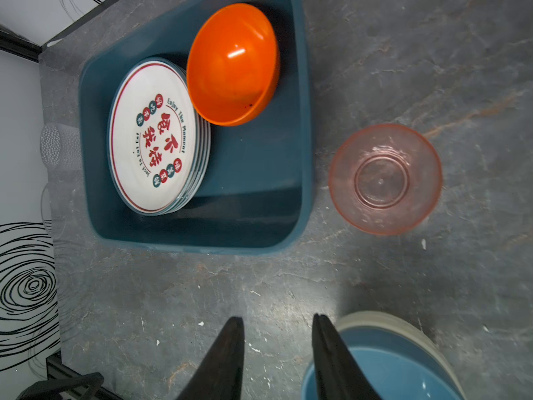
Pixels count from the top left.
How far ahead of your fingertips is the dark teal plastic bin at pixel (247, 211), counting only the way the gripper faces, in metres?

0.194 m.

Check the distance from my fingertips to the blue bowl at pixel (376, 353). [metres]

0.104 m.

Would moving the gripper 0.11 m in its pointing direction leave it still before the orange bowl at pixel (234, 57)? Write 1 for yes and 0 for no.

1

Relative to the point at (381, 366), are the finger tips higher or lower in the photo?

Higher.

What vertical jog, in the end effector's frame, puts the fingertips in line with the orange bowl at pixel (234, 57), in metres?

Up 0.108 m.

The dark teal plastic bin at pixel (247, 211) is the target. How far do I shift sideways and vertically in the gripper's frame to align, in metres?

Left 0.036 m; down 0.060 m.

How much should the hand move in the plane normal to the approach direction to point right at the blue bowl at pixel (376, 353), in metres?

Right 0.070 m; down 0.071 m.

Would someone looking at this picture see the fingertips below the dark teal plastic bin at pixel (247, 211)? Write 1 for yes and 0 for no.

1.

